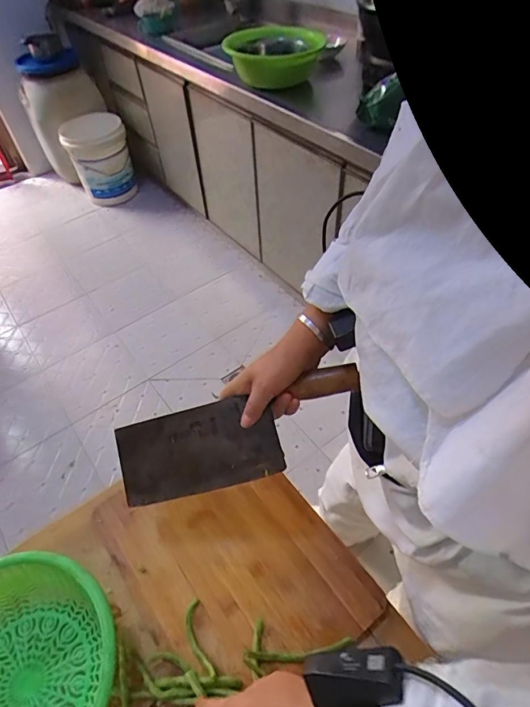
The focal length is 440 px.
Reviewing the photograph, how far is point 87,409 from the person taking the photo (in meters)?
1.537

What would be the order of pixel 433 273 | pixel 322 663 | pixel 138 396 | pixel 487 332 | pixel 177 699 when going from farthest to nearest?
pixel 138 396 → pixel 177 699 → pixel 322 663 → pixel 433 273 → pixel 487 332

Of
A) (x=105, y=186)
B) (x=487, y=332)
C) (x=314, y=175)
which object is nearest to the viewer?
(x=487, y=332)

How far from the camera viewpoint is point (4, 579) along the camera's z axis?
1.684 ft

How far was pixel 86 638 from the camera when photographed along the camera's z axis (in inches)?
19.92

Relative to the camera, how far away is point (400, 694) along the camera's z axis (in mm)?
295

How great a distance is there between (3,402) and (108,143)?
1.288 metres

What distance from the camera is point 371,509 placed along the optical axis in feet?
1.811

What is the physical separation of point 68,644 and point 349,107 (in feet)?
5.066

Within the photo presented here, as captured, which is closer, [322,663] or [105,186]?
[322,663]

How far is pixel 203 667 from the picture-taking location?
0.455m

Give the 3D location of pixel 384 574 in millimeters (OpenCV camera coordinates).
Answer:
(305, 564, 1113)

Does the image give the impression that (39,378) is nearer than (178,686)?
No

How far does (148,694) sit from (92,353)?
4.628 ft

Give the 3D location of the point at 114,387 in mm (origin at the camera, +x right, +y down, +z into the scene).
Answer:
(-549, 125, 1588)

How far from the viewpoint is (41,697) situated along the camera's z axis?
1.553 feet

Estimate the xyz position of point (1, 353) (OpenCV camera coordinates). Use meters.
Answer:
(-1.047, 0.001, 1.737)

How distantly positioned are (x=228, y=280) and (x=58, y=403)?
839 millimetres

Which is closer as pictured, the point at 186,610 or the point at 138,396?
the point at 186,610

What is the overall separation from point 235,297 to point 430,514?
5.559ft

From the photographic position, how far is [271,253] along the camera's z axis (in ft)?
5.665

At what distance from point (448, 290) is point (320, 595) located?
422 mm

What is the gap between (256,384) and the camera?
45.7 centimetres
